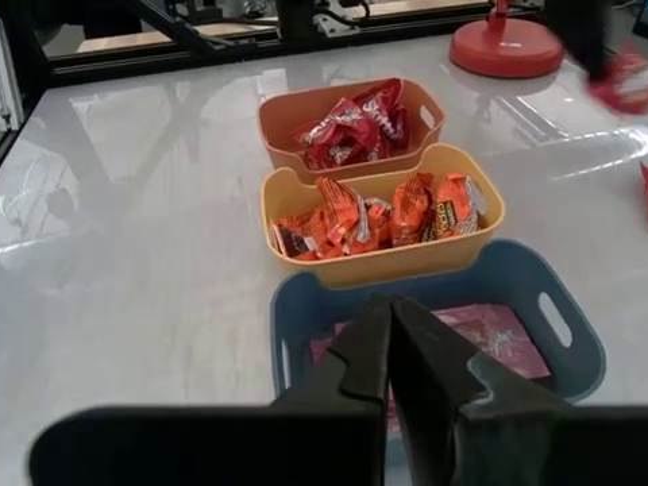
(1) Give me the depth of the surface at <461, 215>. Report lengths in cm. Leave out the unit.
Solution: 29.7
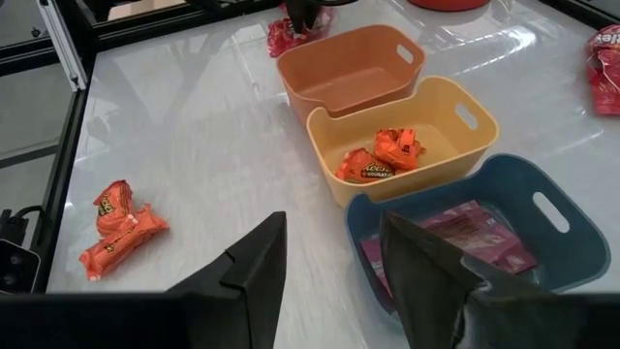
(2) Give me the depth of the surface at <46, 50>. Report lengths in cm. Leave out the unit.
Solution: 52.0
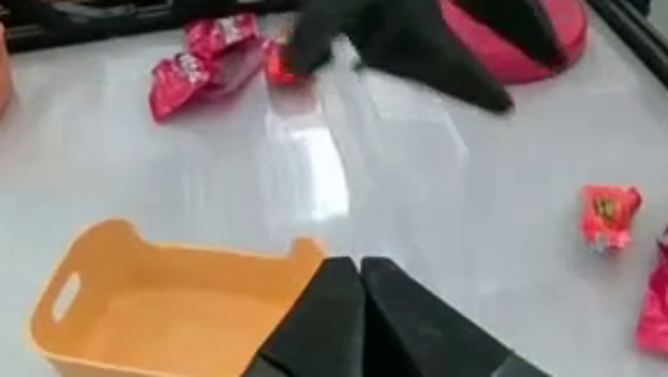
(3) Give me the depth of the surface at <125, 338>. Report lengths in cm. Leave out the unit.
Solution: 44.8
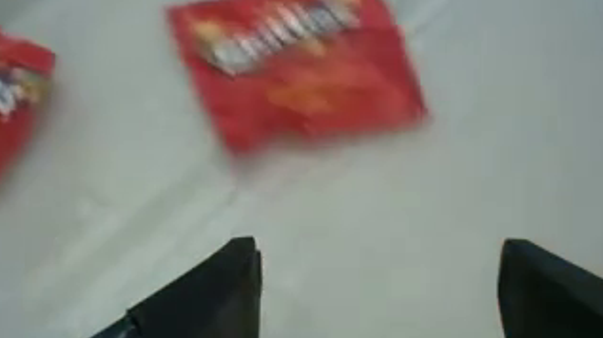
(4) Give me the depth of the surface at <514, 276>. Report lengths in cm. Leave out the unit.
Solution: 9.4
